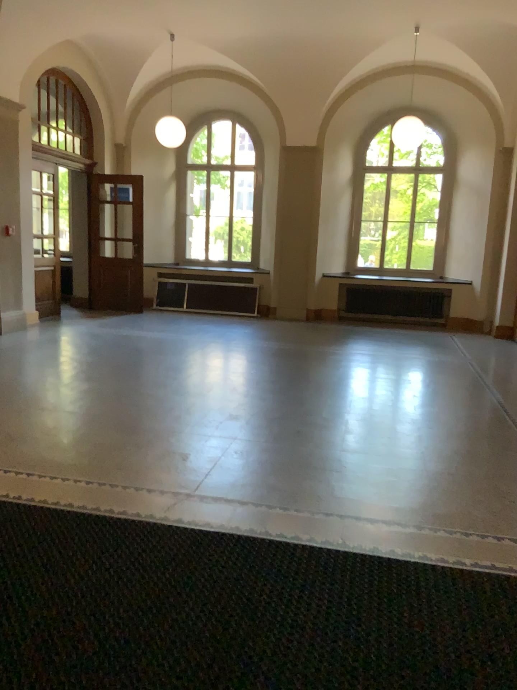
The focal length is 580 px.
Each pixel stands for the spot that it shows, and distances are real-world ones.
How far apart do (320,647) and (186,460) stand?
6.30 feet

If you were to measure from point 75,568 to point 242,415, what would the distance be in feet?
8.02

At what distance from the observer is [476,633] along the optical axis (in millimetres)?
2256

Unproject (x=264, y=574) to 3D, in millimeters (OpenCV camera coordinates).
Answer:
(29, 1071, 2609)

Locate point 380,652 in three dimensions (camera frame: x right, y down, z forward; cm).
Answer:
(45, 116, 213)

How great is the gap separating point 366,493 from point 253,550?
0.98 m

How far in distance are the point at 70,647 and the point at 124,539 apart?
78 cm

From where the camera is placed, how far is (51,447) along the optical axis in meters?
4.00

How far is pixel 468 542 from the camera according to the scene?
2982 mm

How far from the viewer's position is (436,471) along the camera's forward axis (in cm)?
388

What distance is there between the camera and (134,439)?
423 cm

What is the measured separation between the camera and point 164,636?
2166 mm

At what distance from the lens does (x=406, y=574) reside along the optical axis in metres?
2.67

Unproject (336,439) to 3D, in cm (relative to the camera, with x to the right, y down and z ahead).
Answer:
(61, 78, 442)

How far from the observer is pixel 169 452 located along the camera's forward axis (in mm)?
4020

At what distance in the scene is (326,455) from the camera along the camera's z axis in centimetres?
410
